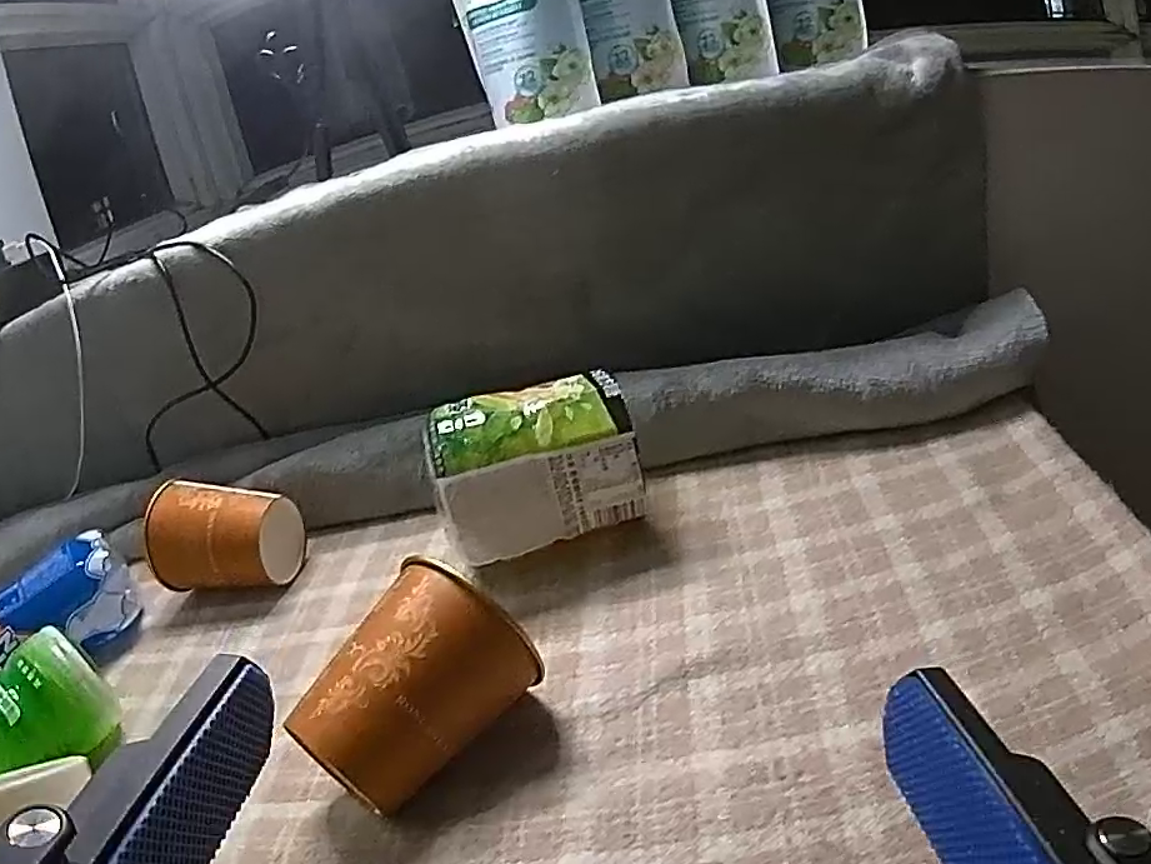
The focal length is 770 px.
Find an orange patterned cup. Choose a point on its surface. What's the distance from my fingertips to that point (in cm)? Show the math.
Where the fingertips would meet: pixel (577, 668), depth: about 12.9 cm
Orange patterned cup: pixel (438, 659), depth: about 26.1 cm
Ahead = object depth - fingertip depth = 26.1 - 12.9 = 13.2 cm
Right of the fingertips: about -4.8 cm
Down from the fingertips: about 3.5 cm
Total distance = sqrt(ahead^2 + right^2 + down^2) = sqrt(13.2^2 + (-4.8)^2 + 3.5^2) = 14.5 cm
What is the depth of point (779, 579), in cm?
32.9
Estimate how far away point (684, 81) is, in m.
0.49
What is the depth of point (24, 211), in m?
0.69
